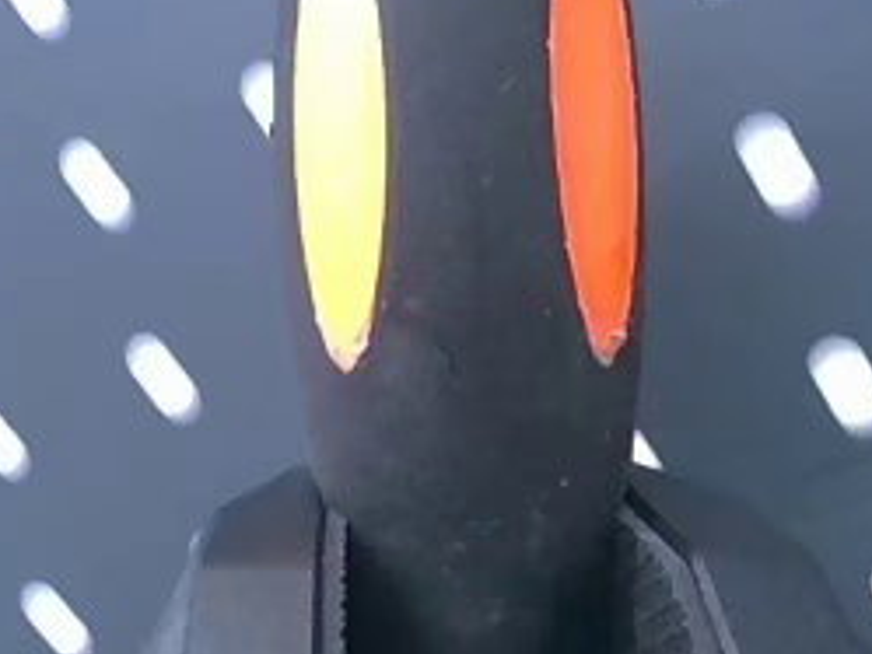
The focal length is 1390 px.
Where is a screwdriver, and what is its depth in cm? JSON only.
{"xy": [460, 138], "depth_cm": 7.8}
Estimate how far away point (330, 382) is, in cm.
8.2
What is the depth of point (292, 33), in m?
0.086
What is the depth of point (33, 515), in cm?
15.6
